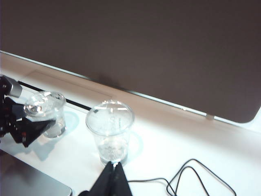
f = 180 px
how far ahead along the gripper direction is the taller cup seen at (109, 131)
0.194 m.
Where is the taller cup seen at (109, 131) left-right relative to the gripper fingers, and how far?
Left: 0.037 m.
